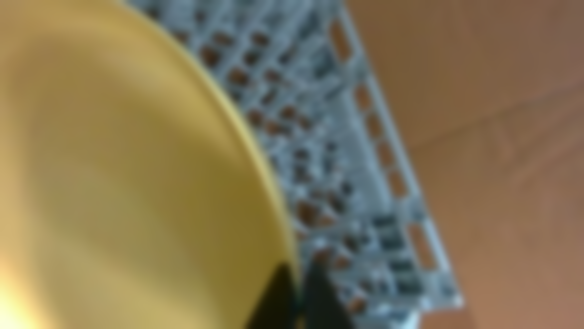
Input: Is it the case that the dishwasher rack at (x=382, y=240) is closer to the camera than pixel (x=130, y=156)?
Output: no
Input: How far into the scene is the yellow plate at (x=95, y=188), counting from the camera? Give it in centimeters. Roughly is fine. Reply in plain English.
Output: The depth is 12 centimetres.
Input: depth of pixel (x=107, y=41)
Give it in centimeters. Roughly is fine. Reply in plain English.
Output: Looks like 10 centimetres.
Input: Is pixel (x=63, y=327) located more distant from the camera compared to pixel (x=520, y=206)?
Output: no
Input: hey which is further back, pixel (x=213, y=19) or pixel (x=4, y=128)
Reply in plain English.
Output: The more distant is pixel (x=213, y=19).
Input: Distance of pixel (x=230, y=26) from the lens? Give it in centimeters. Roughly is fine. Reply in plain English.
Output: The camera is 43 centimetres from pixel (x=230, y=26).
